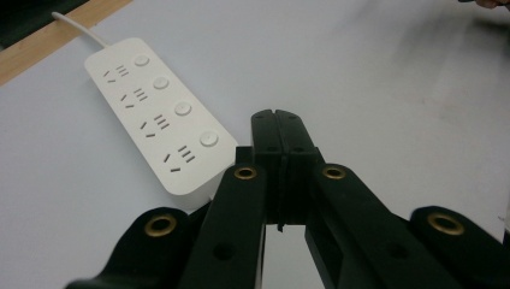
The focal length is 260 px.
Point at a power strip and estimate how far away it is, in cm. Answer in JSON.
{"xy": [156, 111], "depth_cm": 23.9}
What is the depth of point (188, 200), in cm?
20.7
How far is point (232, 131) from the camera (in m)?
0.262
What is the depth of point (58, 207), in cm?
22.4
